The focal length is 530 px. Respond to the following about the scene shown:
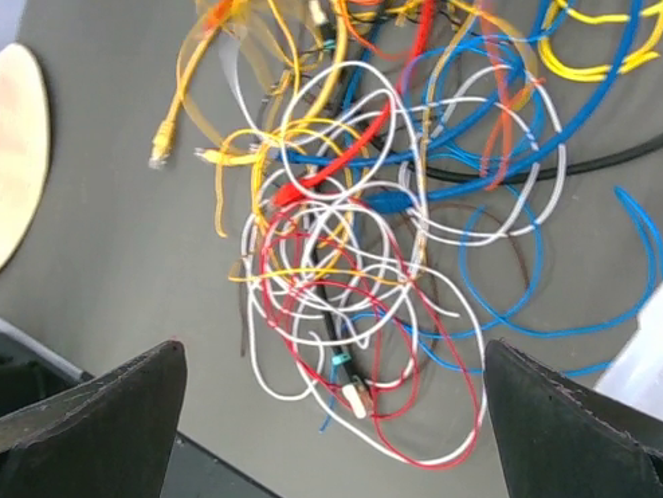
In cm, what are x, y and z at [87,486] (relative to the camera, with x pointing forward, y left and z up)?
(9.0, 4.2, -4.1)

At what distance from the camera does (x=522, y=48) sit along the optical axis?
32.8cm

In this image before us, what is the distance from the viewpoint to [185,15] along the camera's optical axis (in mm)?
498

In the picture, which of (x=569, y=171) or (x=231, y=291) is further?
(x=231, y=291)

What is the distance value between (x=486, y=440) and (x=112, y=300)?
359 millimetres

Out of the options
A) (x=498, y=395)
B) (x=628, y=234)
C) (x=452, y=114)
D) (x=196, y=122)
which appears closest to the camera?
(x=498, y=395)

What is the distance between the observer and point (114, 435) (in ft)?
0.33

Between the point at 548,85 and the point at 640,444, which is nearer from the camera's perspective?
the point at 640,444

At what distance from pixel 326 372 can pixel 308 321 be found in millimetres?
39

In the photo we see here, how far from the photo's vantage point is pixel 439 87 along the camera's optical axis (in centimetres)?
35.3

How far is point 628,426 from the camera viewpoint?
0.08 meters

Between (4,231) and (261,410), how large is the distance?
14.92 inches

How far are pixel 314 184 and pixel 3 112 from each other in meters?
0.40

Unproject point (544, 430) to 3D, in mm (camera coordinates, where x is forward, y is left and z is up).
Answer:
(103, -43, -37)

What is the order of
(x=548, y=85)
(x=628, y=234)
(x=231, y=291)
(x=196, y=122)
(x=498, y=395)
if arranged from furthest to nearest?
(x=196, y=122) → (x=231, y=291) → (x=548, y=85) → (x=628, y=234) → (x=498, y=395)

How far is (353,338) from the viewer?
33.7cm

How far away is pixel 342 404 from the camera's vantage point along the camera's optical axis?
0.35 m

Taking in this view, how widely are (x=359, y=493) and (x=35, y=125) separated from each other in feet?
1.64

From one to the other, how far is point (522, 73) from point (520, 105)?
0.02 metres

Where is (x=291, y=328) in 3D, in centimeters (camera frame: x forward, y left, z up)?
(38.5, 2.9, -5.8)

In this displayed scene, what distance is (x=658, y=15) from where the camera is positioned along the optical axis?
0.29 m

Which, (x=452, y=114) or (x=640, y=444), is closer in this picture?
(x=640, y=444)

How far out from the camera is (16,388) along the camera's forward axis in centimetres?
48.5
